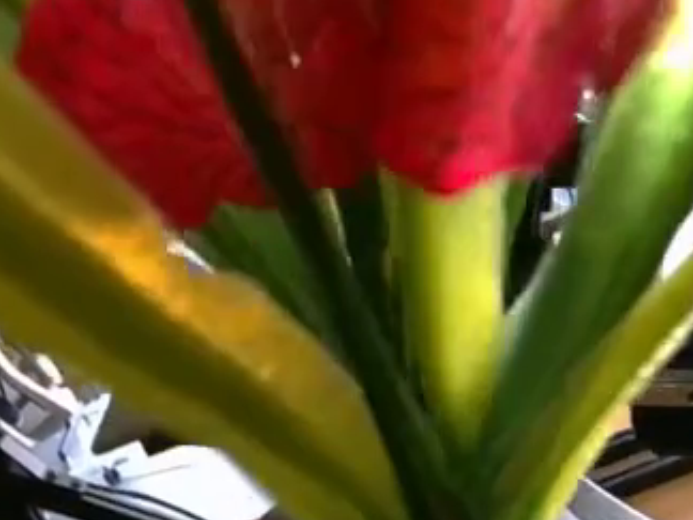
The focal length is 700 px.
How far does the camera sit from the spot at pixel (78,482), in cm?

approx. 56.6 cm

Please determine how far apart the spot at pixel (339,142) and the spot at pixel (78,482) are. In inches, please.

approx. 22.8 in

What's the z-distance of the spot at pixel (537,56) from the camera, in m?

approx. 0.062 m

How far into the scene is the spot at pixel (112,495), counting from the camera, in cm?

approx. 58.3 cm

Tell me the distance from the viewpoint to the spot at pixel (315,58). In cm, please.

approx. 6.2 cm

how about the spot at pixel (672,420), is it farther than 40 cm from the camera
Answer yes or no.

no

